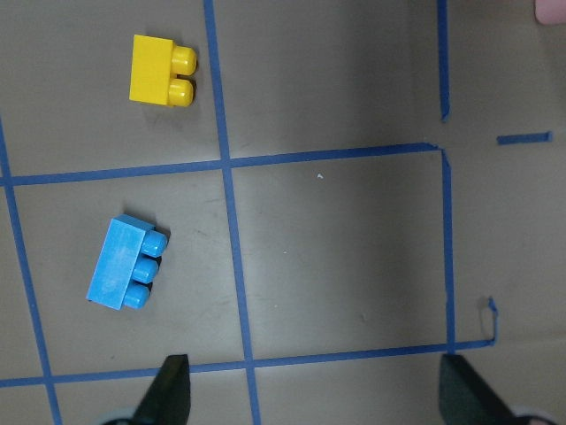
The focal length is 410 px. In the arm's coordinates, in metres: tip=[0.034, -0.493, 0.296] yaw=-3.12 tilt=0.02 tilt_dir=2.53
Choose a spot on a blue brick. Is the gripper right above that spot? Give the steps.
Blue brick: pixel (126, 266)
Where the gripper would land: (294, 232)
Offset right in the image ≈ -0.178 m
Offset up in the image ≈ -0.027 m
Image right, in the arm's axes = (cos(yaw), sin(yaw)) = (cos(-3.12), sin(-3.12)) = (-1.000, -0.022)
Image up, in the arm's axes = (-sin(yaw), cos(yaw)) = (0.022, -1.000)
Move = offset right × image right + offset up × image up = -0.178 × (-1.000, -0.022) + (-0.027) × (0.022, -1.000) = (0.177, 0.031) m
New position = tip + move = (0.034, -0.493) + (0.177, 0.031) = (0.211, -0.462) m
Distance to move = √(0.177² + 0.031²) = 0.180 m
Lined up (within 0.02 m)? 0.180 ≥ 0.02, so no
